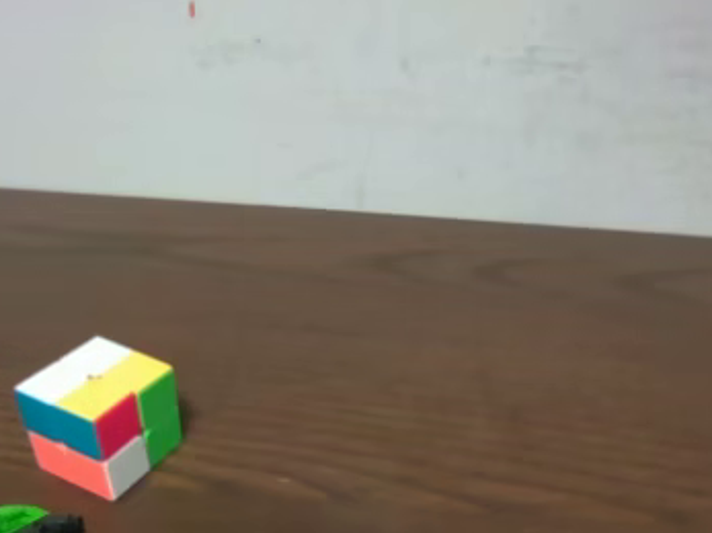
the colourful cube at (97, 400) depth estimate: 12 inches
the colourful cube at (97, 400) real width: 3 inches
